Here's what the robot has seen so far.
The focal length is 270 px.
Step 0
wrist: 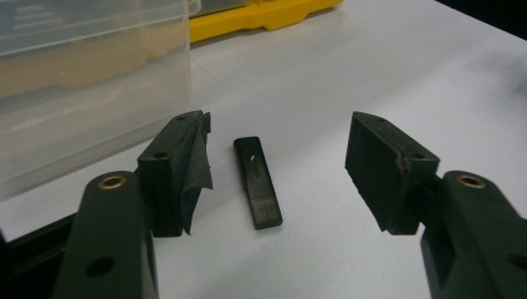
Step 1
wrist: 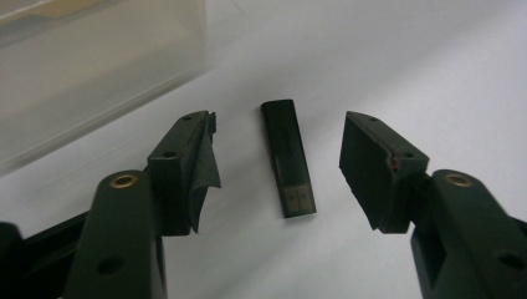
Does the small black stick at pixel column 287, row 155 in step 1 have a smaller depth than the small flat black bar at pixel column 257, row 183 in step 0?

yes

